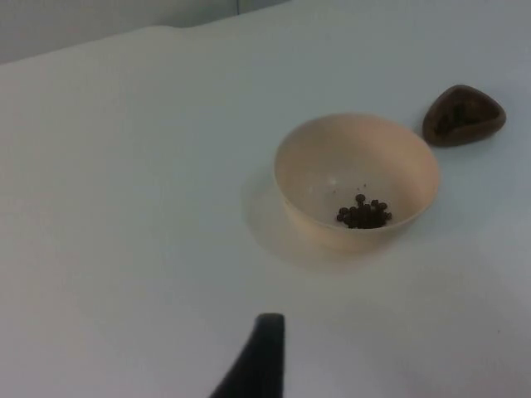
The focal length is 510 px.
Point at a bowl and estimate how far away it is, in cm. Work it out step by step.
Location: (336, 157)
Opposite edges: (284, 204), (431, 152)
Apparent span = √((431 - 284)² + (204 - 152)²) = 156 px
Actual span ≈ 14.7 cm
Distance from the camera = focal length · actual span / apparent span = 510 · 14.7 / 156 = 48.1 cm
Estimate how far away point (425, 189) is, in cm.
46.7
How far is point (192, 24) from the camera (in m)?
0.757
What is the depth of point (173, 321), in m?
0.434
